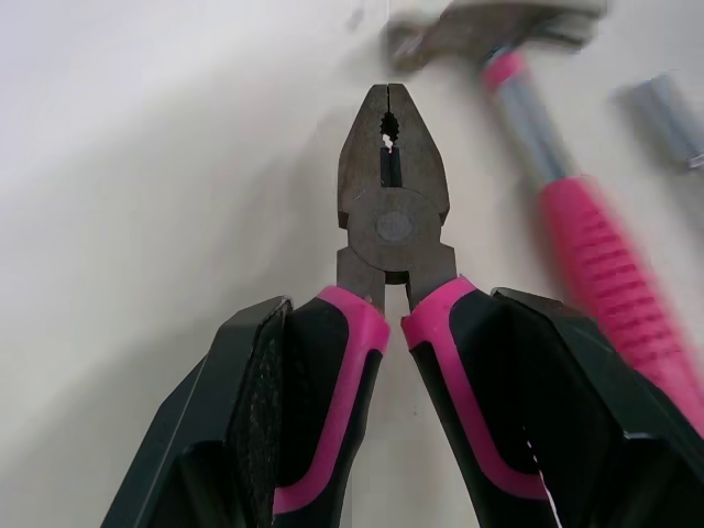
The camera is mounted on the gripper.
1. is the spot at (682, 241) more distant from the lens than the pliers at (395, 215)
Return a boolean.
true
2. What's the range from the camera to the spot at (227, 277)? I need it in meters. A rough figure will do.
Relative to the camera, the spot at (227, 277) sits at a depth of 0.13 meters.
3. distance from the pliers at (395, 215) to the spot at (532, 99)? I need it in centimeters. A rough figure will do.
Measured in 3D, the distance from the pliers at (395, 215) to the spot at (532, 99) is 8 centimeters.
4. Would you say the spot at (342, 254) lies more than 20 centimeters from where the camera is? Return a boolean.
false
